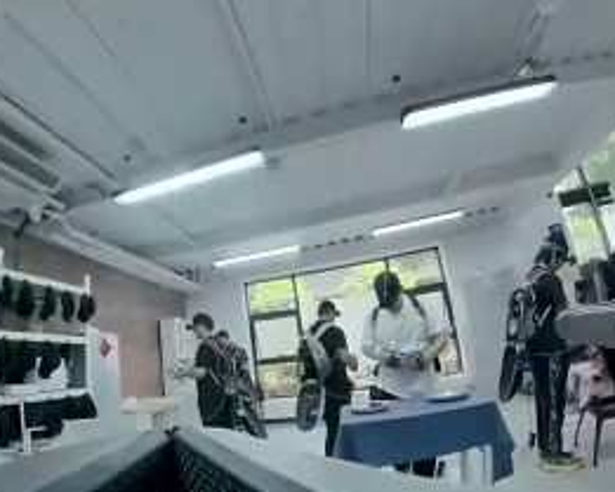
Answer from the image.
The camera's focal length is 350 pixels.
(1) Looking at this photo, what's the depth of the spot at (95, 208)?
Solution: 10.8 feet
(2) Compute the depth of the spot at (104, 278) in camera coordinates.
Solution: 13.0 feet
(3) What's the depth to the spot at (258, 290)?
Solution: 20.4 feet
